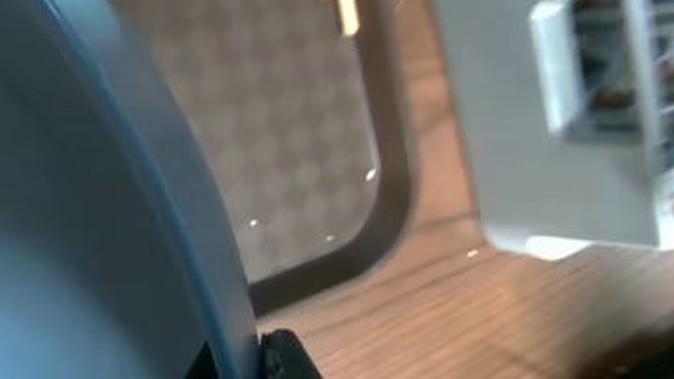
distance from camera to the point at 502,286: 37 cm
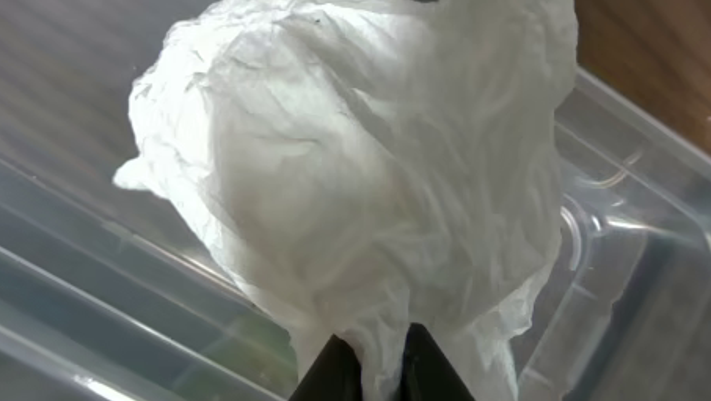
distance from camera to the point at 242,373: 23 cm
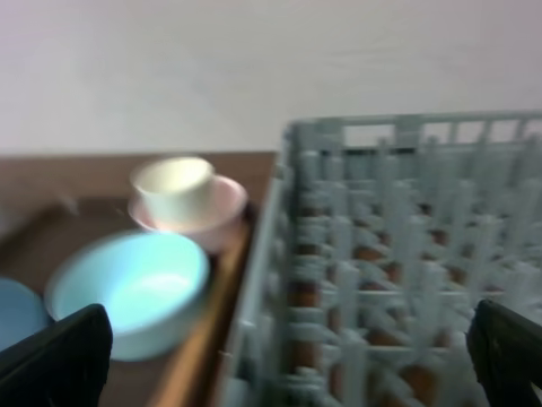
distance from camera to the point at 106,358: 9 cm
